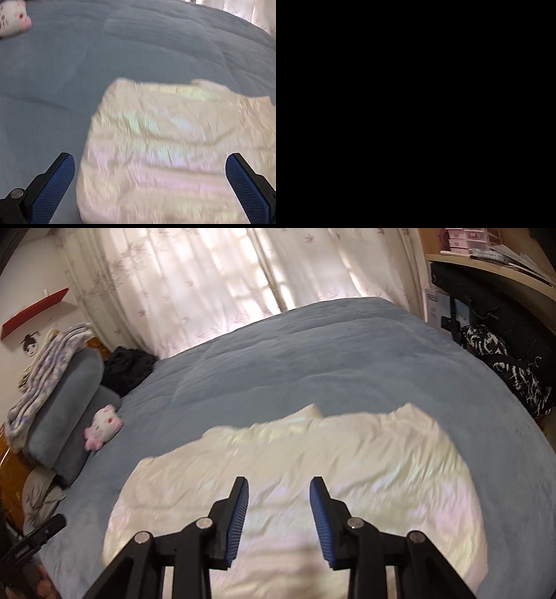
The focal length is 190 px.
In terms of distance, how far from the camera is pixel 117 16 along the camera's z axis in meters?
0.687

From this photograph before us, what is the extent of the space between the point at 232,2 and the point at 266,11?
0.259m

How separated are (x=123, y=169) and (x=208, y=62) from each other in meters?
0.448

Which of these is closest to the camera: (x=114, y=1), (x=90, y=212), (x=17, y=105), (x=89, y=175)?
(x=90, y=212)

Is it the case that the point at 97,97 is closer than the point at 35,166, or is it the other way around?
the point at 35,166

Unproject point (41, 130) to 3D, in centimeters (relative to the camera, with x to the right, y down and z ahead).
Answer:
(-18.3, 3.6, 31.7)

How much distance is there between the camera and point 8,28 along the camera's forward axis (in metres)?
0.486

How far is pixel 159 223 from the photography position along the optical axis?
0.700 feet

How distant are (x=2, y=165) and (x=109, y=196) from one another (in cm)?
19.9

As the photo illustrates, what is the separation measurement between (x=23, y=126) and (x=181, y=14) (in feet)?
2.816

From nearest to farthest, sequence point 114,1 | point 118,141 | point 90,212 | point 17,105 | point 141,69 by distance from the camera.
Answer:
1. point 90,212
2. point 118,141
3. point 17,105
4. point 141,69
5. point 114,1

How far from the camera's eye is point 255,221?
0.217 feet

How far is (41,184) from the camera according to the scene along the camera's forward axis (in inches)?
3.04

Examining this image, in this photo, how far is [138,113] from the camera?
31.6cm

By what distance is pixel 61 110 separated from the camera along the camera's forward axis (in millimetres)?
360

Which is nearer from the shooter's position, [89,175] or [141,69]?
[89,175]

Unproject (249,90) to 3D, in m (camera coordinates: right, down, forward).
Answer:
(0.336, -0.062, 0.489)

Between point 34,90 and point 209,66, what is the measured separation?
498 millimetres

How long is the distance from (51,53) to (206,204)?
0.525 meters

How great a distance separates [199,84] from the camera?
0.409 m

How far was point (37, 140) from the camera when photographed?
0.301 metres

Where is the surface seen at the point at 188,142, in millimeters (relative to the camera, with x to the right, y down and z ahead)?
(81, 49, 290)

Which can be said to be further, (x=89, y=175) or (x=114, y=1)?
(x=114, y=1)
